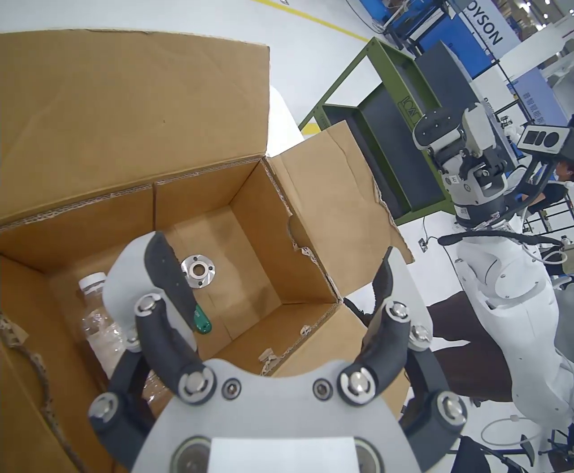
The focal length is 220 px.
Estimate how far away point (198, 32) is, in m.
1.382
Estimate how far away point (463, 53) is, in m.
3.325
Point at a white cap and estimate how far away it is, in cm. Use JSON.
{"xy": [98, 278], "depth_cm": 25.8}
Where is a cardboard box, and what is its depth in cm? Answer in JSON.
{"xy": [128, 135], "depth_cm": 18.0}
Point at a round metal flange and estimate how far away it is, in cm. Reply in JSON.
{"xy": [198, 268], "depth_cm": 36.3}
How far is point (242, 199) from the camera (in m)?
0.374
